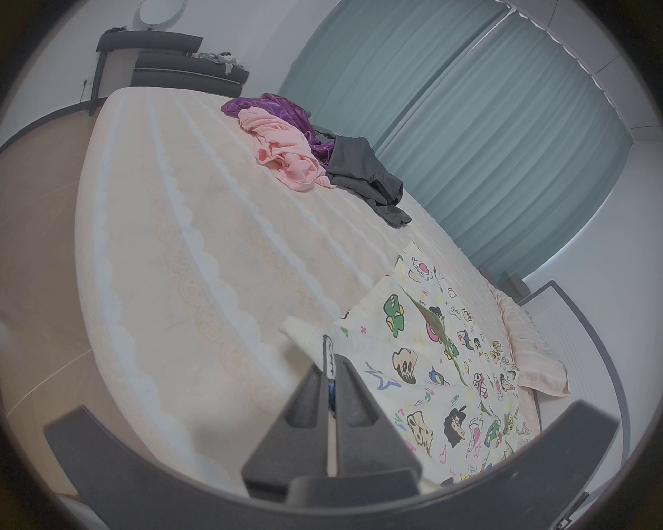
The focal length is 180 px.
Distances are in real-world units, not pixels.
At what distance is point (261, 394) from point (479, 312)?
2.151 feet

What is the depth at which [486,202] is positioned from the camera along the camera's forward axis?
3.644 feet

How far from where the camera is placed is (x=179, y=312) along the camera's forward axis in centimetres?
9.3

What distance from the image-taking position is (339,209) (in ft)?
1.038

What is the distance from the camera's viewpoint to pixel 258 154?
10.17 inches

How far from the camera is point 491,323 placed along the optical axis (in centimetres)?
49.5

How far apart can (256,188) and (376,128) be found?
1638 millimetres

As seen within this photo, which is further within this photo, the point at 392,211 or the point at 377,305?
the point at 392,211

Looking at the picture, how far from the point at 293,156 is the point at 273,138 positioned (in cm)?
7.3

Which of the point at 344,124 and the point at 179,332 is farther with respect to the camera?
the point at 344,124

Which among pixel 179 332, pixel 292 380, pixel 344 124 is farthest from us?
pixel 344 124

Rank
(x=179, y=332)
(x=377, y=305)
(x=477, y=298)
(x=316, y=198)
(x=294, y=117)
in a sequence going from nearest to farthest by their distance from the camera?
(x=179, y=332)
(x=377, y=305)
(x=316, y=198)
(x=294, y=117)
(x=477, y=298)

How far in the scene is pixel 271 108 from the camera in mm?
372

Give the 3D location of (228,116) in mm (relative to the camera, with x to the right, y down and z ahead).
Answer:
(-265, -390, 346)

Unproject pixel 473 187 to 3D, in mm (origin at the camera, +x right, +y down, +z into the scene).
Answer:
(1157, -626, 1122)

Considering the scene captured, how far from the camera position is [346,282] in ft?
0.663

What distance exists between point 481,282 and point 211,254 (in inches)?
48.45

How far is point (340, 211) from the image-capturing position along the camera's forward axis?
0.312 meters

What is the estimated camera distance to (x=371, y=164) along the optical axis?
0.470 m

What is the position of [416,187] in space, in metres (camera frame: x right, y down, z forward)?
(0.739, -0.661, 1.361)

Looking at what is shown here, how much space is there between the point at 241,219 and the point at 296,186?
0.132 m

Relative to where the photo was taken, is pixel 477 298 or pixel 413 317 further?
pixel 477 298

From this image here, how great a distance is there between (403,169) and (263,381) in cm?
168.4
